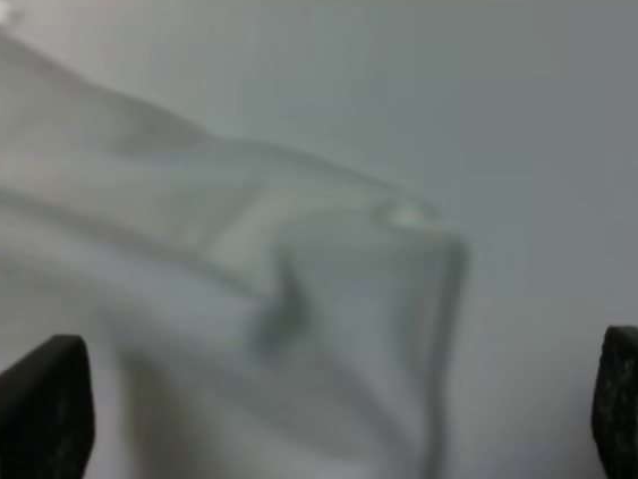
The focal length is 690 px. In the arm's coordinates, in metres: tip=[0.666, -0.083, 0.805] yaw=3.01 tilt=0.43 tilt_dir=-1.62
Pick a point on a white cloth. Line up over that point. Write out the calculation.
White cloth: at (261, 296)
Spot straight below the gripper: (327, 326)
Gap right in the picture ~ -0.017 m
Gap up in the picture ~ 0.009 m
Picture right, in the arm's axes = (cos(yaw), sin(yaw)) = (cos(3.01), sin(3.01)) = (-0.991, 0.131)
Picture up, in the arm's axes = (-sin(yaw), cos(yaw)) = (-0.131, -0.991)
Move = gap right * picture right + gap up * picture up = -0.017 * (-0.991, 0.131) + 0.009 * (-0.131, -0.991) = (0.016, -0.011) m
Target = tip + move = (0.666, -0.083) + (0.016, -0.011) = (0.682, -0.094) m
Length of the move = sqrt(0.016**2 + (-0.011)**2) = 0.019 m
Already lined up (within 0.02 m)? 0.019 < 0.02, so yes
